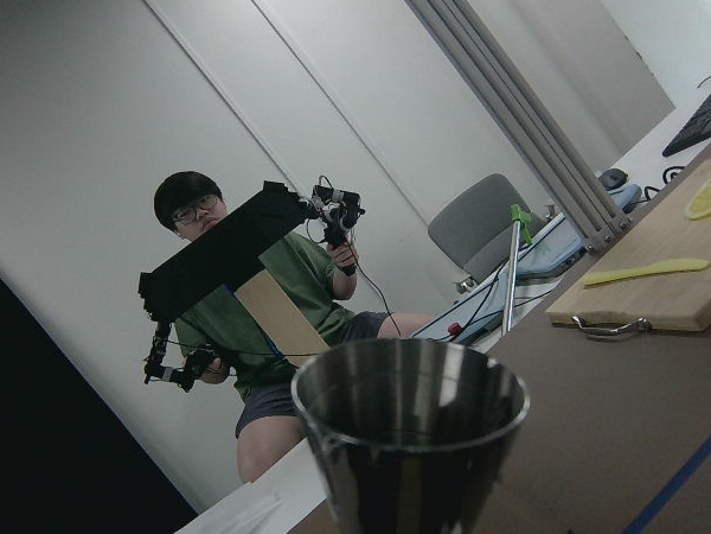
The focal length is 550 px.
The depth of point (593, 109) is 267 centimetres.
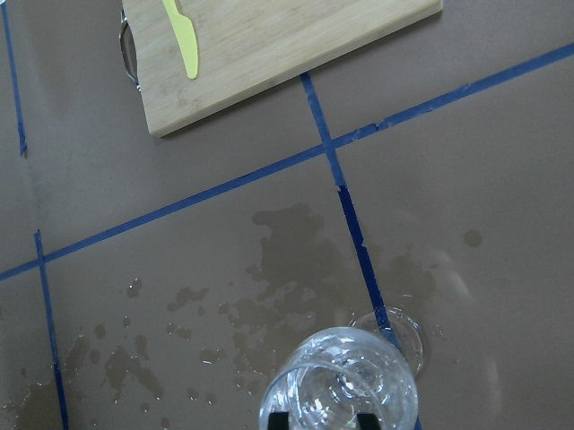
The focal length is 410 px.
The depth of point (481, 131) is 36 centimetres.
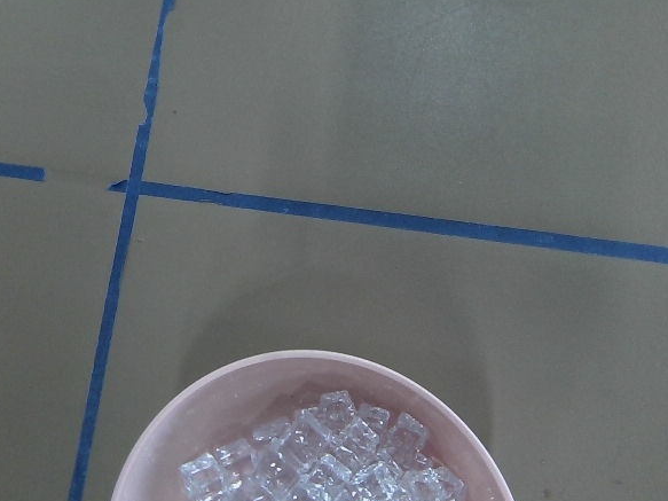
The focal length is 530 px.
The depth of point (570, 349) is 33 centimetres.
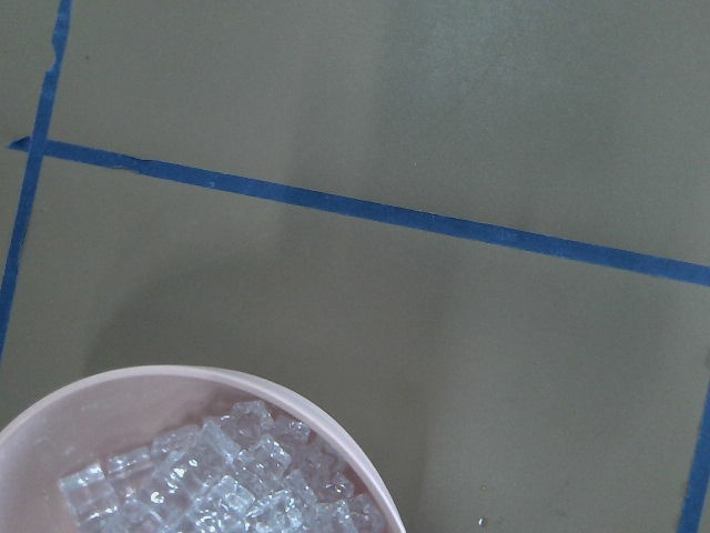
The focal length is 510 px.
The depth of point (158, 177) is 30 centimetres.
